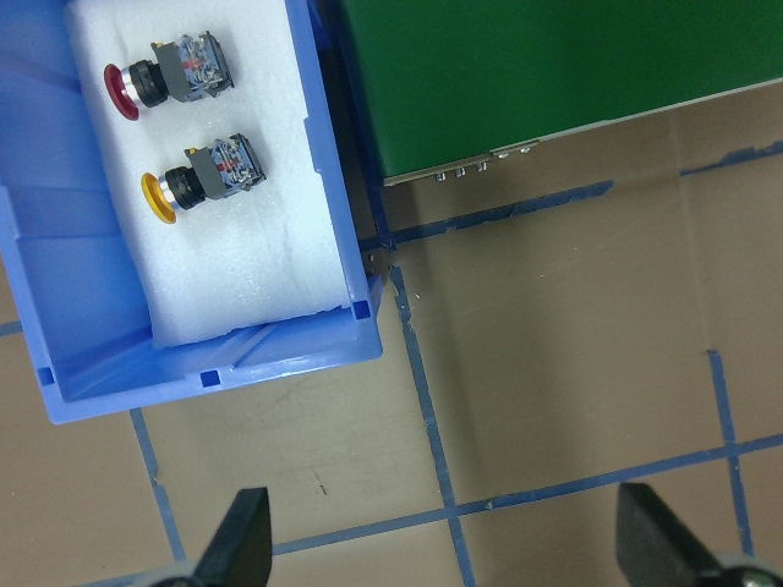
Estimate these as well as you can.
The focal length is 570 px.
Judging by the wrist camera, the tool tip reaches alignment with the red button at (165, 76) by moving up.
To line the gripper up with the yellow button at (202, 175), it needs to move 6 inches left.
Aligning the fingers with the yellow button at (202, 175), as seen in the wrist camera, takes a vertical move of 4 inches up.
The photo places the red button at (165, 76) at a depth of 15 inches.
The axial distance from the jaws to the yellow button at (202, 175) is 10 inches.
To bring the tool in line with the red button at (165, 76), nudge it left.
